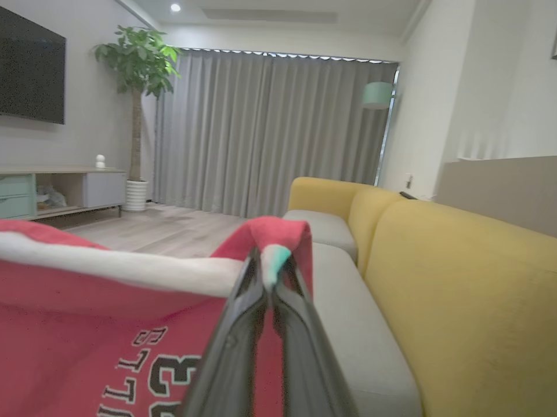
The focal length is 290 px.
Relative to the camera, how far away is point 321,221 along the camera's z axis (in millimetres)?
2265

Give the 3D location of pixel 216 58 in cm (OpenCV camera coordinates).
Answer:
(-76.9, -183.7, 362.3)

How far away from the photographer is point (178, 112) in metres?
3.742

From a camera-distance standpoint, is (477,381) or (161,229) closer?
(477,381)

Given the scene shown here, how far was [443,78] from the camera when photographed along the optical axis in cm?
183.2

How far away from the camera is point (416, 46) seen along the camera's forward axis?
2.680 metres

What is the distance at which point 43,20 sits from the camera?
2172 mm

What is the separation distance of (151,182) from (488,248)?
3.919m

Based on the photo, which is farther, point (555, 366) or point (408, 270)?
point (408, 270)

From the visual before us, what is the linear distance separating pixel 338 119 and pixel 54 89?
2792mm

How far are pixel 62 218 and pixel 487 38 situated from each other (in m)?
3.384

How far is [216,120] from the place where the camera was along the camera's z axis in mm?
3688

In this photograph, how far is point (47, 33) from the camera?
214.8 centimetres

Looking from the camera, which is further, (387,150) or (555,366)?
(387,150)

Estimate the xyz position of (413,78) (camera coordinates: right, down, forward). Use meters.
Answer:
(1.171, -1.129, 2.610)

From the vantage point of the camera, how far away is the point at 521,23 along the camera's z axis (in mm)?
1500

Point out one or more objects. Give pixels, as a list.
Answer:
- garment (11,324)

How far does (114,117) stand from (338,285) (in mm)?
3074
